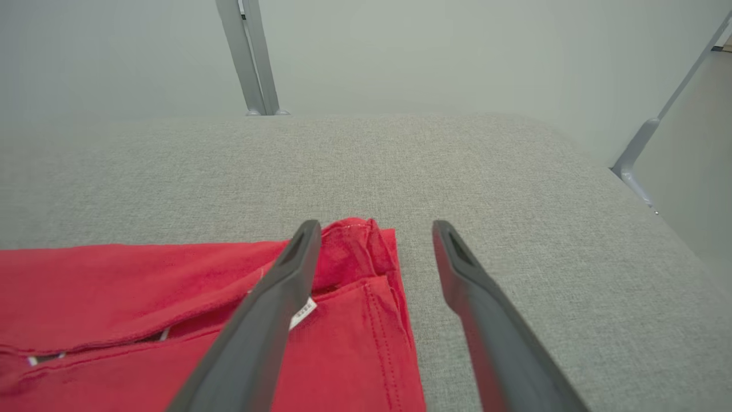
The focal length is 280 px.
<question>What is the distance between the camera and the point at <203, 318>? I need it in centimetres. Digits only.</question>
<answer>16.2</answer>
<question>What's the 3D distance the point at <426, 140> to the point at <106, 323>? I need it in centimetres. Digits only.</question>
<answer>32.2</answer>
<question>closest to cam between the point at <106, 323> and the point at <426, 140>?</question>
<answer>point at <106, 323></answer>
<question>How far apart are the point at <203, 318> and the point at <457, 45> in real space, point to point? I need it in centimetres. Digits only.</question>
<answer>63.7</answer>
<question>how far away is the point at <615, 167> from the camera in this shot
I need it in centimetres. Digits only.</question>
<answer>79.0</answer>
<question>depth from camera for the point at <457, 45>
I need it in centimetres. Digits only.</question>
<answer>57.4</answer>
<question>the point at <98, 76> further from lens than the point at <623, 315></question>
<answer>Yes</answer>
